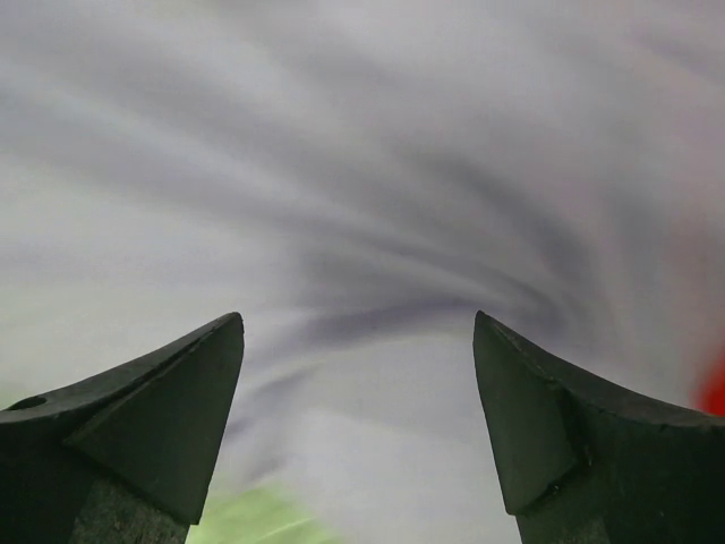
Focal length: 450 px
Q1. Pick the nearer of the surface at x=364, y=493 and the surface at x=213, y=39.
Options: the surface at x=364, y=493 | the surface at x=213, y=39
A1. the surface at x=213, y=39

Q2. Distance, the surface at x=325, y=298 to the surface at x=615, y=370?
Options: 14.9 cm | 7.1 cm
A2. 14.9 cm

Q3. Depth to the surface at x=162, y=357, please.
Options: 16.2 cm | 10.3 cm | 6.5 cm
A3. 10.3 cm

Q4. In the actual world, the surface at x=364, y=493 is how far from the surface at x=399, y=237?
Options: 59.8 cm | 15.1 cm | 30.0 cm
A4. 15.1 cm

